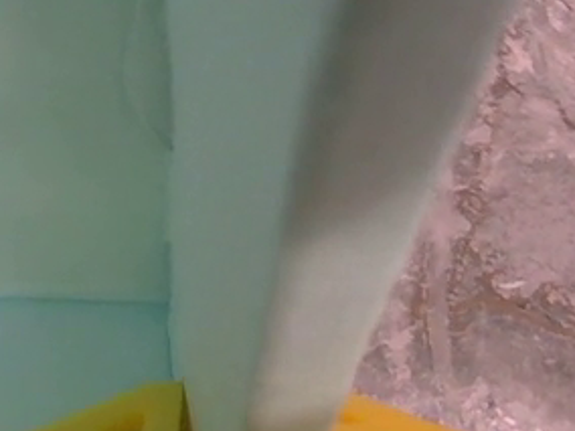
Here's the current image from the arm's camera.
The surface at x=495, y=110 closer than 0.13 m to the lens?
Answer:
no
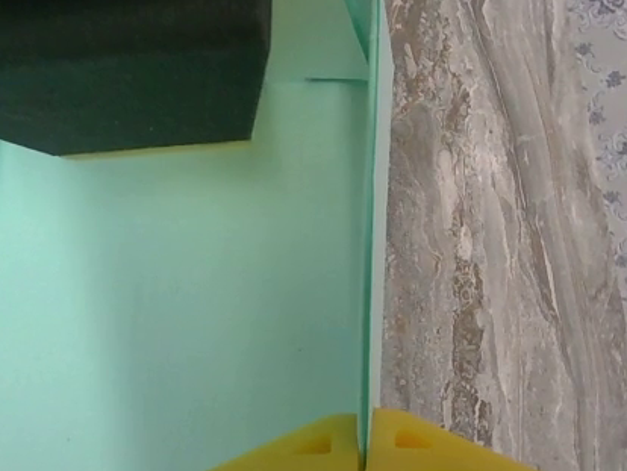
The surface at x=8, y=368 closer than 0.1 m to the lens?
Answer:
no
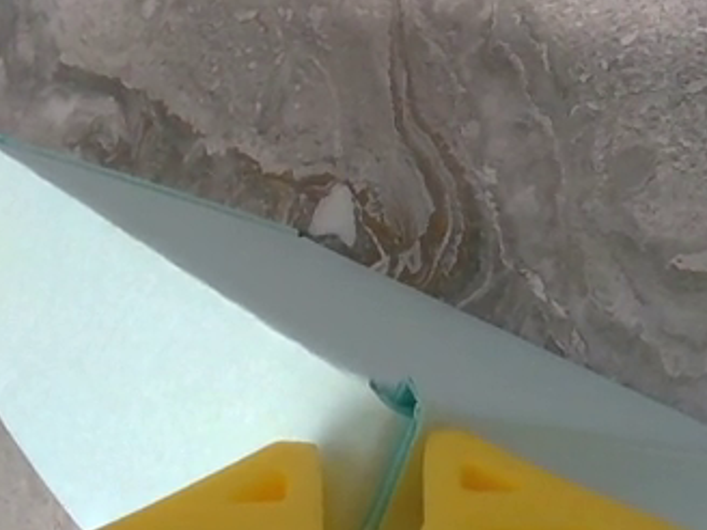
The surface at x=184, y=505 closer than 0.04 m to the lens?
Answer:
no
